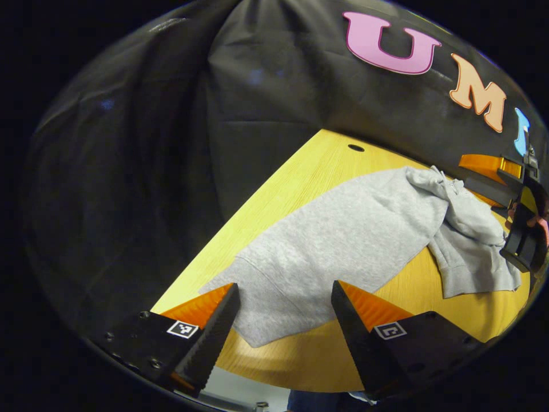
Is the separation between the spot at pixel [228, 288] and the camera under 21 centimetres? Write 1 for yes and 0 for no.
1

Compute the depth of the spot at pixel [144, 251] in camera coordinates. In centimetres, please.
43.1 centimetres

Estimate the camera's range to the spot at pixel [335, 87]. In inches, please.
17.4 inches

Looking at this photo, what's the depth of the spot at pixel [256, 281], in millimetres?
156 millimetres

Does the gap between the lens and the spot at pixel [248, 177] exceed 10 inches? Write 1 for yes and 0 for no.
1

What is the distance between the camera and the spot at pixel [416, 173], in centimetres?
31.1 centimetres

